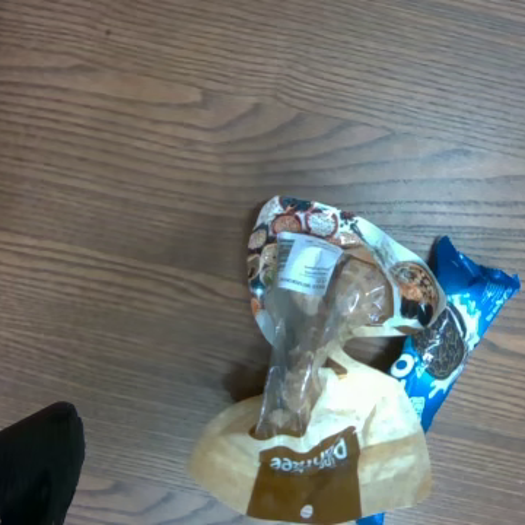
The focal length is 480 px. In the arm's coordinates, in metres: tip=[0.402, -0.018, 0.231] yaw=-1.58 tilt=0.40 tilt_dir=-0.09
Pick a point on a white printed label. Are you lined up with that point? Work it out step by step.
White printed label: pixel (309, 255)
Going straight down, the gripper lands at: (314, 302)
Offset right in the picture: about -0.003 m
Offset up in the picture: about 0.028 m
Picture right, in the arm's axes = (cos(yaw), sin(yaw)) = (cos(-1.58), sin(-1.58)) = (-0.009, -1.000)
Picture up, in the arm's axes = (-sin(yaw), cos(yaw)) = (1.000, -0.009)
Move = offset right * picture right + offset up * picture up = -0.003 * (-0.009, -1.000) + 0.028 * (1.000, -0.009) = (0.028, 0.003) m
Goal = tip + move = (0.402, -0.018) + (0.028, 0.003) = (0.430, -0.015) m
Length of the move = sqrt(0.028^2 + 0.003^2) = 0.028 m
Lined up (within 0.02 m)? 0.028 >= 0.02, so no
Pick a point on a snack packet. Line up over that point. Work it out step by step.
Snack packet: pixel (309, 457)
Going straight down, the gripper lands at: (314, 302)
Offset right in the picture: about -0.002 m
Offset up in the picture: about -0.096 m
Picture right, in the arm's axes = (cos(yaw), sin(yaw)) = (cos(-1.58), sin(-1.58)) = (-0.009, -1.000)
Picture up, in the arm's axes = (-sin(yaw), cos(yaw)) = (1.000, -0.009)
Move = offset right * picture right + offset up * picture up = -0.002 * (-0.009, -1.000) + (-0.096) * (1.000, -0.009) = (-0.096, 0.003) m
Goal = tip + move = (0.402, -0.018) + (-0.096, 0.003) = (0.306, -0.015) m
Length of the move = sqrt((-0.096)^2 + 0.003^2) = 0.096 m
Lined up before moving (within 0.02 m)? 0.096 >= 0.02, so no
